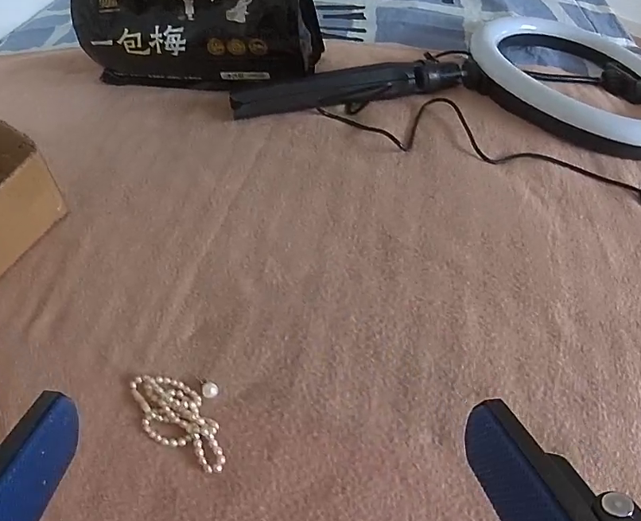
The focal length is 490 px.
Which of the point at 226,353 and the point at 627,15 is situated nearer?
the point at 226,353

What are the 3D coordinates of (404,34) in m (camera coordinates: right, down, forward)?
(0.103, -0.261, 0.524)

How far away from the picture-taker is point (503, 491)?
90 mm

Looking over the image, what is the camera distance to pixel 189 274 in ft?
0.98

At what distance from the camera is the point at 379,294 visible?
28.7cm

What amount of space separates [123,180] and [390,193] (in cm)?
20.4

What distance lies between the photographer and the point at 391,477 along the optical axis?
0.22 metres

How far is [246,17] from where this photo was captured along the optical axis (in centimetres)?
36.7

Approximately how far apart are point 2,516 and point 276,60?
394mm

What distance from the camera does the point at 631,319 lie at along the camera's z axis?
0.884ft

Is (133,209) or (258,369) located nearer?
(258,369)

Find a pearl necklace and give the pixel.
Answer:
[180,420]

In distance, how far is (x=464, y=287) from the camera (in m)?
0.29

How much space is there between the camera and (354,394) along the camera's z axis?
24.9 centimetres

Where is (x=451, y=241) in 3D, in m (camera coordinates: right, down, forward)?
(0.086, -0.012, 0.315)

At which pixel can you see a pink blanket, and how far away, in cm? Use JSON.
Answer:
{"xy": [383, 261], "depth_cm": 30.6}

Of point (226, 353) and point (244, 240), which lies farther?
point (244, 240)

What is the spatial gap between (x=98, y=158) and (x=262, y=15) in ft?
0.60

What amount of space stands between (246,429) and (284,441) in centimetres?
2.1
